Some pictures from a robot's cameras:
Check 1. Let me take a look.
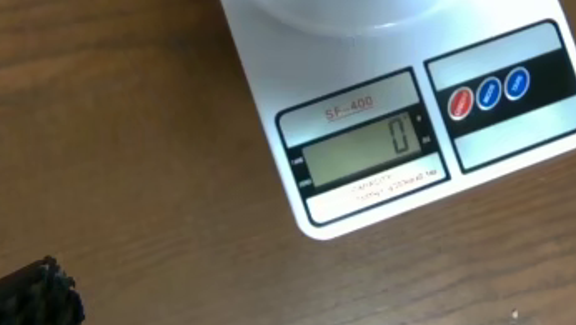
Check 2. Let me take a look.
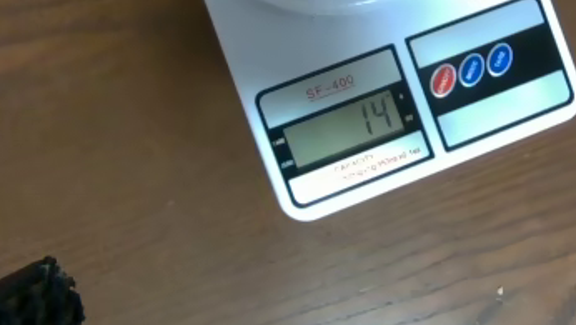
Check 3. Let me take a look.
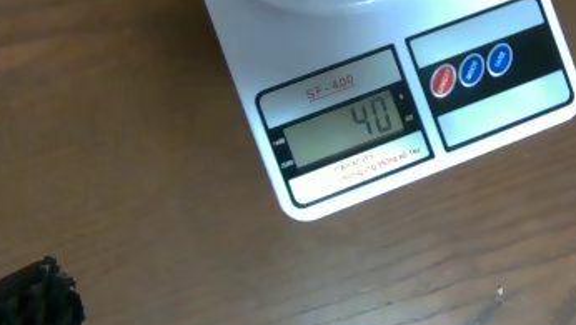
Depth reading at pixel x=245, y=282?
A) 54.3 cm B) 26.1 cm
B
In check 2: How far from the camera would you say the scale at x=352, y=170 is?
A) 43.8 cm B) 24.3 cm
B
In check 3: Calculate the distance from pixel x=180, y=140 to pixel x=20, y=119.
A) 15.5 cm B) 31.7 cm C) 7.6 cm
C
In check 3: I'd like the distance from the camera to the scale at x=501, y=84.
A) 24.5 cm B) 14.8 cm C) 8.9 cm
A
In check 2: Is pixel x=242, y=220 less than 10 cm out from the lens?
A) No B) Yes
A
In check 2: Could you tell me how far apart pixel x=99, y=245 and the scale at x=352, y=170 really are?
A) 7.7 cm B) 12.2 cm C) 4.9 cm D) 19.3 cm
B
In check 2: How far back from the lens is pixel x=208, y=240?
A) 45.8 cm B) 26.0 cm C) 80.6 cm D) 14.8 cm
B
